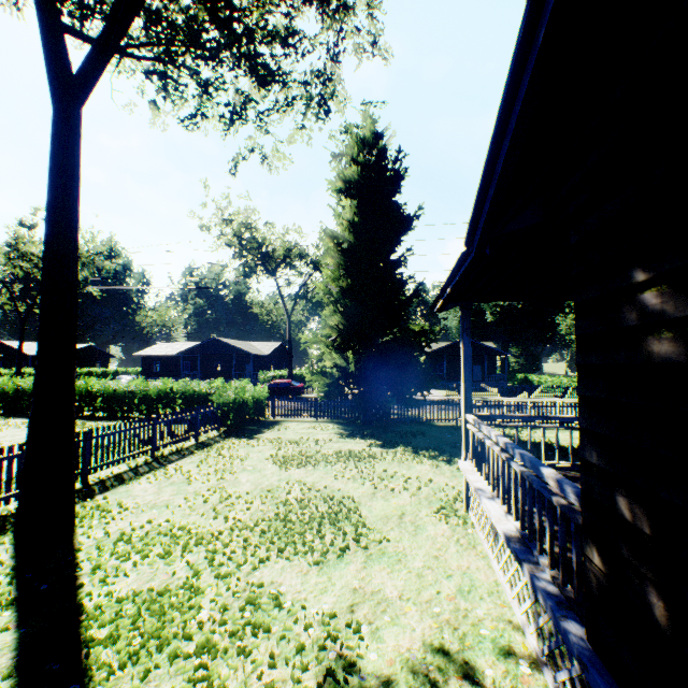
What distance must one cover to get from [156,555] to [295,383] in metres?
26.6

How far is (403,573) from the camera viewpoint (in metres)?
5.12

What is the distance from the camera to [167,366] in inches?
2063

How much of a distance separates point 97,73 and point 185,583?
9790 millimetres

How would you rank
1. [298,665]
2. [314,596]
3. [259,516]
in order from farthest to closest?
[259,516]
[314,596]
[298,665]

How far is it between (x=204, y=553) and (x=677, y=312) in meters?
6.64

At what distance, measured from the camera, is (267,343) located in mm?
54625

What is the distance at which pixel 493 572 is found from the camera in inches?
203

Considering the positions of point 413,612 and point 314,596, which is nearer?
point 413,612

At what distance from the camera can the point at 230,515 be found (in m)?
7.06

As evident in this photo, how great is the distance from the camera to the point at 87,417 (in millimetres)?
19797

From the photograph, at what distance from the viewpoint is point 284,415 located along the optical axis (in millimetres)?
19609

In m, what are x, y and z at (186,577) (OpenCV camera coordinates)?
(-2.27, 3.37, 4.96)

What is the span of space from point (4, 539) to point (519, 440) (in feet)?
51.2

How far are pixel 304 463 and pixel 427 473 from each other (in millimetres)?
3678

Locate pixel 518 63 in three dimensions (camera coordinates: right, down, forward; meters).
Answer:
(1.15, -1.84, 2.26)

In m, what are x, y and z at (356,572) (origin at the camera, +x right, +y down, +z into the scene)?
(0.18, 3.42, 5.14)

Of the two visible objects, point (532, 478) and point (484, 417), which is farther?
point (484, 417)

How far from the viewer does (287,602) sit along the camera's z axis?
4418mm

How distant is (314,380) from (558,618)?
1512cm

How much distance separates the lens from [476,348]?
44.2 metres

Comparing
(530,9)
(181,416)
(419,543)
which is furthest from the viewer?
(181,416)

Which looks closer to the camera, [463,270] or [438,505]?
[463,270]
